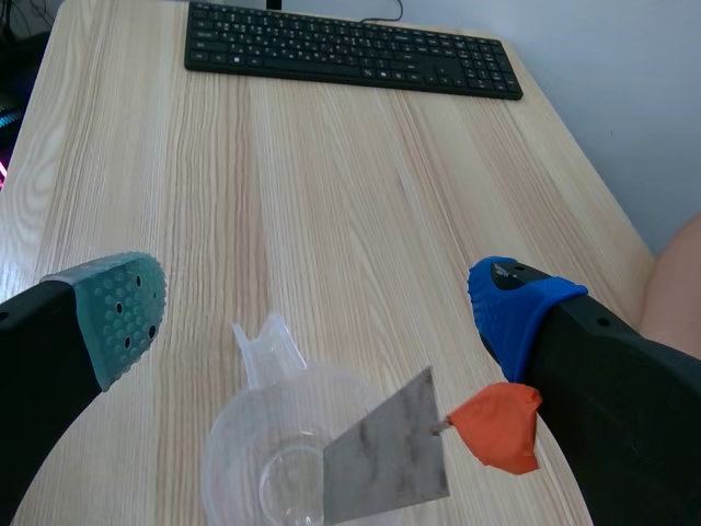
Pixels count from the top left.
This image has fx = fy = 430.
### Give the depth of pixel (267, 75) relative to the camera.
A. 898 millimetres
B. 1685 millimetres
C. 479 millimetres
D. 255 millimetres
C

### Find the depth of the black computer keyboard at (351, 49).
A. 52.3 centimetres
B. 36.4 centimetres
A

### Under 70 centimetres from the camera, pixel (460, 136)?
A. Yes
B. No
A

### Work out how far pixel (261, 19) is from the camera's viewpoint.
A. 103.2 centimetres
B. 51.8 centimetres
B

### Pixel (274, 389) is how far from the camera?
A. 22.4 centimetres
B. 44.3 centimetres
A

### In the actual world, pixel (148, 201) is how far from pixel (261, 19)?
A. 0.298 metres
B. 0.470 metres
A

